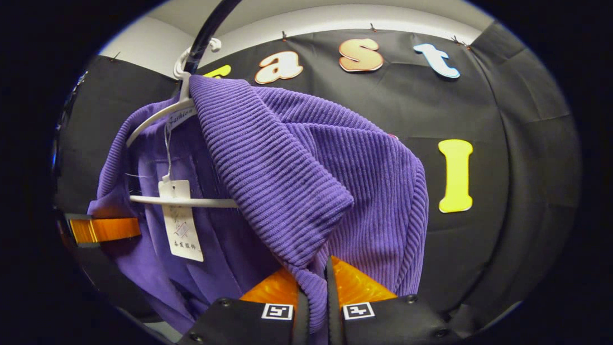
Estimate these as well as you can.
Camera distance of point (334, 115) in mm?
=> 102mm.
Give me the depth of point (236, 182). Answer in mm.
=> 85mm.
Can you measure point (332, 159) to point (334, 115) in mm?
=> 31mm.
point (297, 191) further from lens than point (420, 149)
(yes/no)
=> No.
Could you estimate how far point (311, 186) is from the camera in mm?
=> 88mm.
